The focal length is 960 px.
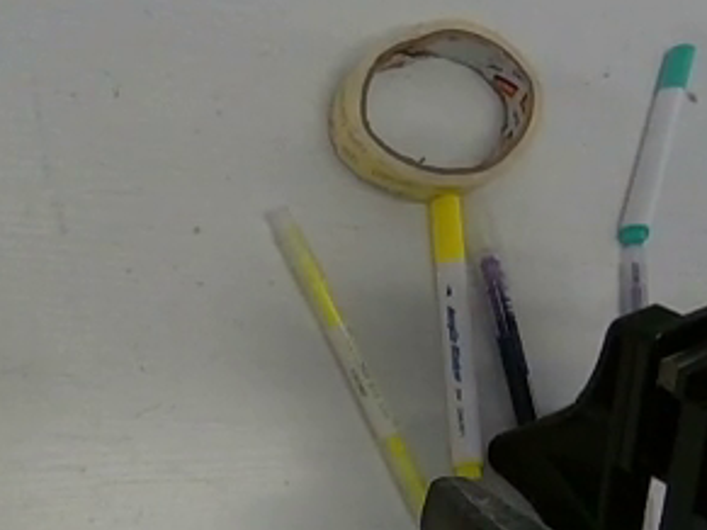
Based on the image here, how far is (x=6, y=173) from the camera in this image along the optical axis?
1.128ft

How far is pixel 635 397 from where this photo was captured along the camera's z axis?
318mm

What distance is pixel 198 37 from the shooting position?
0.404m

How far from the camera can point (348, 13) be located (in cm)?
44.7

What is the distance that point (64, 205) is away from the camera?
351 mm

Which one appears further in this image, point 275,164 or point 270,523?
point 275,164

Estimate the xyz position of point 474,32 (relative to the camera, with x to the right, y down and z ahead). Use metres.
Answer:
(0.052, -0.102, 0.455)

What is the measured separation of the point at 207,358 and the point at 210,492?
51mm

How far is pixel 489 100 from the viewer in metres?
0.469

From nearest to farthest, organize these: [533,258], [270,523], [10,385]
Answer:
[10,385] < [270,523] < [533,258]

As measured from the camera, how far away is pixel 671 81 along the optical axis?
0.527m

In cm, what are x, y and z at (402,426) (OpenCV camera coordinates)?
(1.9, 6.6, 39.1)

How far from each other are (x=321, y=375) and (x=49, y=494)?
119 millimetres

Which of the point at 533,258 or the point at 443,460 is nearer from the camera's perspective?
the point at 443,460

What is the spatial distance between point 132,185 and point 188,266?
3.8 centimetres

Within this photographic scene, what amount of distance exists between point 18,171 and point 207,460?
0.129m

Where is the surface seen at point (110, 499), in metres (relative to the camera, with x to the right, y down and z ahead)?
(-0.085, 0.082, 0.323)

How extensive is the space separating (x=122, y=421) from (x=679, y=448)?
184mm

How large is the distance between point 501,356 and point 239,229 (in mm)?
128

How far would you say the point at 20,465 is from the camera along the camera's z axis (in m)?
0.312

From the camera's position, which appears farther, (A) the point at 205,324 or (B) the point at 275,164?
(B) the point at 275,164

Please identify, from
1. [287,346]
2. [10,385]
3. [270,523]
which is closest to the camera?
[10,385]

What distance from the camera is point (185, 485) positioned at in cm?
33.8
